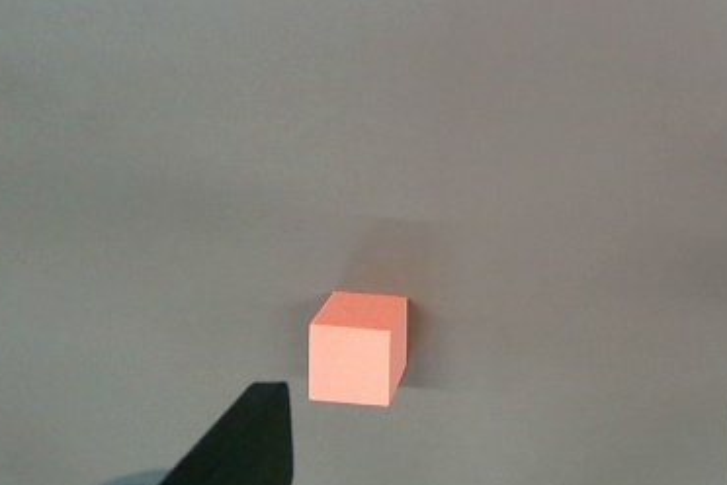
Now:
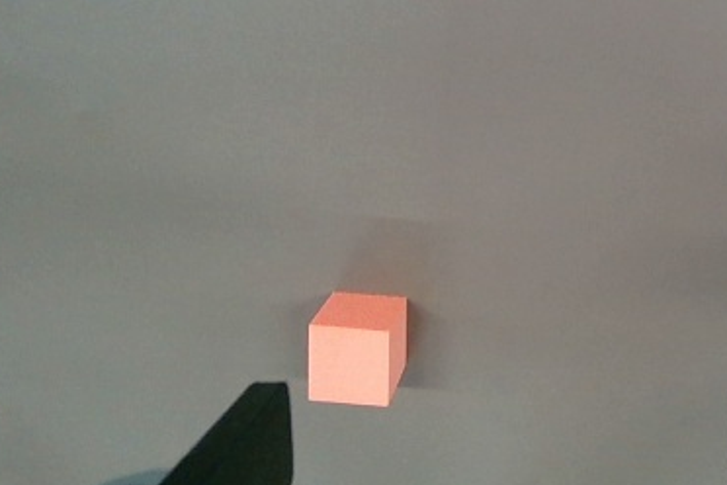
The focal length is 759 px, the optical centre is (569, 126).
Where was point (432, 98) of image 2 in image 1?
[434, 98]
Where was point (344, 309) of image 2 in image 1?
[345, 309]
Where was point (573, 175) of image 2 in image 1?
[574, 174]
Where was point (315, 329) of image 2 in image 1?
[316, 329]
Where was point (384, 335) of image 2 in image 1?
[385, 335]
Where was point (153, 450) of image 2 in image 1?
[152, 450]
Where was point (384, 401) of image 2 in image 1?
[384, 401]
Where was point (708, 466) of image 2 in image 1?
[708, 466]
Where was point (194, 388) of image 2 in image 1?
[194, 388]
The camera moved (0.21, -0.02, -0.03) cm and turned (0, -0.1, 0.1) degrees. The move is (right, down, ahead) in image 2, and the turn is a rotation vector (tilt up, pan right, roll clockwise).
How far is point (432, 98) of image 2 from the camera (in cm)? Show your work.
Match in image 1: (434, 98)
Lens distortion: small
Corrected for the turn = (434, 98) rotated by (0, 0.1, -0.1) degrees = (435, 98)
Parallax in x = 435 - 432 = 3 px, too small to triangulate
Estimated depth: about 57.5 cm
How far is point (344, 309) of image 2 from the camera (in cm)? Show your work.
Match in image 1: (345, 309)
Lens distortion: small
Corrected for the turn = (345, 309) rotated by (0, 0.1, -0.1) degrees = (347, 309)
Parallax in x = 347 - 344 = 3 px, too small to triangulate
Estimated depth: about 58.4 cm
